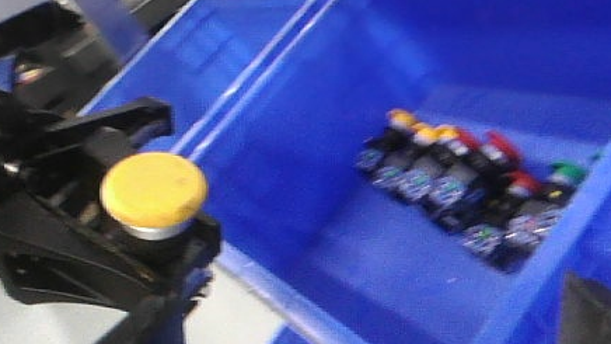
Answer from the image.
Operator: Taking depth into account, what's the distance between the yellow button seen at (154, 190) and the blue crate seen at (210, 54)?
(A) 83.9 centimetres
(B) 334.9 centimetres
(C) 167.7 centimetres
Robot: A
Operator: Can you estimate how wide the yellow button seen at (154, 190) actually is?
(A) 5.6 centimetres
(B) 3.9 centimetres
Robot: B
